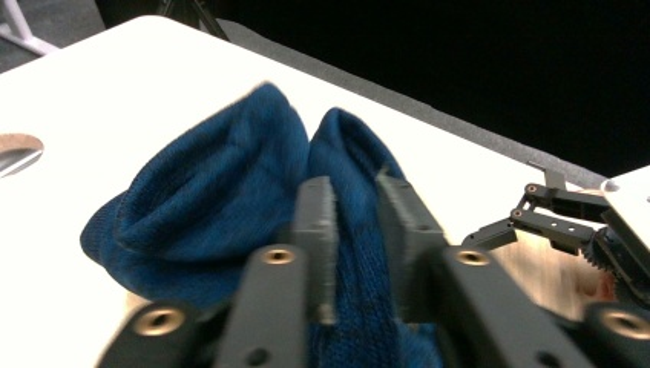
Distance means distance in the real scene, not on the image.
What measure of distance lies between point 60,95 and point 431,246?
346mm

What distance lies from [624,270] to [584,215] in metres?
0.046

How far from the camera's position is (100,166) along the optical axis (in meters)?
0.252

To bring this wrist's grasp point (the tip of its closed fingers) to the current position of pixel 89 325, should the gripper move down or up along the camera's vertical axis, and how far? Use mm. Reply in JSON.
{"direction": "down", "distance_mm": 71}

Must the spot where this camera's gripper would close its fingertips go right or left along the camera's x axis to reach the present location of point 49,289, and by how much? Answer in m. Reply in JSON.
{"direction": "left", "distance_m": 0.169}

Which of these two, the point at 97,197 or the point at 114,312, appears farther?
the point at 97,197

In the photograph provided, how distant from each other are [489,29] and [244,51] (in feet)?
2.647

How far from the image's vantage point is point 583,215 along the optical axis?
0.742ft

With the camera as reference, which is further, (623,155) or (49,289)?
(623,155)

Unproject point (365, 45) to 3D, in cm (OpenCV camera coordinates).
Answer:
(13.6, -46.7, 111.6)

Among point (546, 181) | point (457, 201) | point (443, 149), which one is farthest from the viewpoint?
point (443, 149)

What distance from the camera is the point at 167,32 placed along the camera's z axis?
38.7 cm

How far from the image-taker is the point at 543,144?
1046 mm

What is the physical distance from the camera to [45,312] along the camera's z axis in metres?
0.184

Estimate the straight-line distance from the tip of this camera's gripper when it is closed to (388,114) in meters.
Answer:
0.286

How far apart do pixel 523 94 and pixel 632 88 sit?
24.4 cm

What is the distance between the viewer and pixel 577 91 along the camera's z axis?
36.16 inches

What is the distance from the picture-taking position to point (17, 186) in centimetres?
22.8

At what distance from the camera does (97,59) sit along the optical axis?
332 millimetres

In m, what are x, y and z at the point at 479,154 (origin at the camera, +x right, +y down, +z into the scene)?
(0.170, -0.033, 0.366)

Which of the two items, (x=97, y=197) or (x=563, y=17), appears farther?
(x=563, y=17)

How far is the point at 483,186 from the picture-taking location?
1.098ft

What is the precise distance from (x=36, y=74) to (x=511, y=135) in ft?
3.819

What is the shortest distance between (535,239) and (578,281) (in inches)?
1.73

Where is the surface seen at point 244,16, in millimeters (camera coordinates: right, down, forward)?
(-316, -658, 1296)

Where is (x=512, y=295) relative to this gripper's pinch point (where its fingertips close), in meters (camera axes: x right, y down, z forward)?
(0.024, 0.012, -0.055)

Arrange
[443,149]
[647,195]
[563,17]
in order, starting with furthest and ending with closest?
[563,17]
[443,149]
[647,195]
